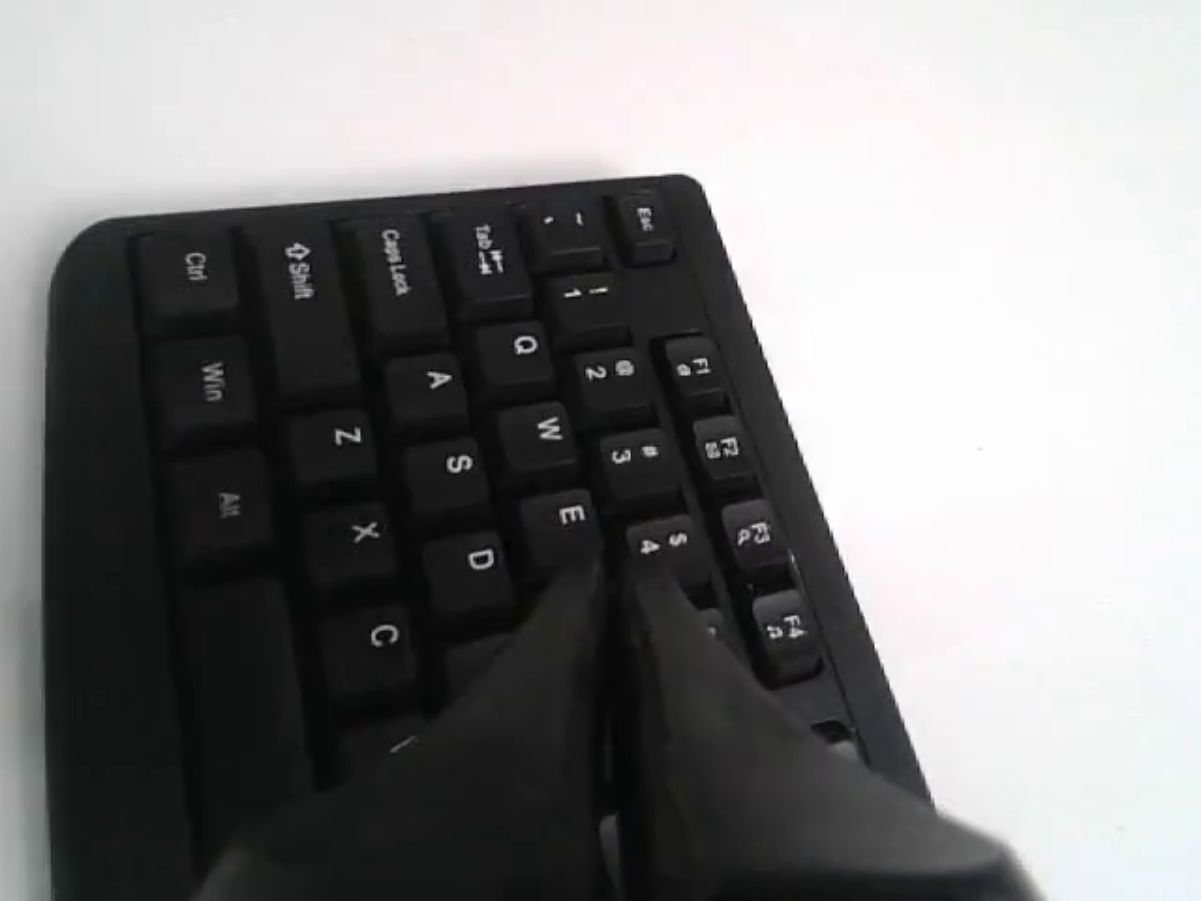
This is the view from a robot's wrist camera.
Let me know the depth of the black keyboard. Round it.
roughly 7 inches
